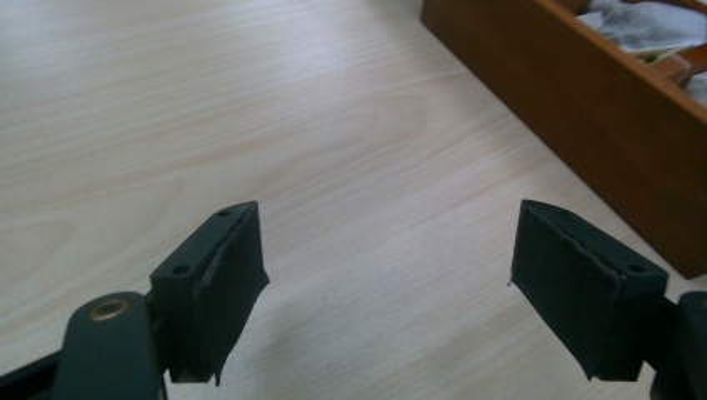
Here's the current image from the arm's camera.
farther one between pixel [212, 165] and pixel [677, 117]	pixel [212, 165]
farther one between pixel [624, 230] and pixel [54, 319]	pixel [624, 230]
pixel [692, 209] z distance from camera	12.7 centimetres
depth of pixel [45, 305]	12.3 centimetres
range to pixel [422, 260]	14.0 centimetres
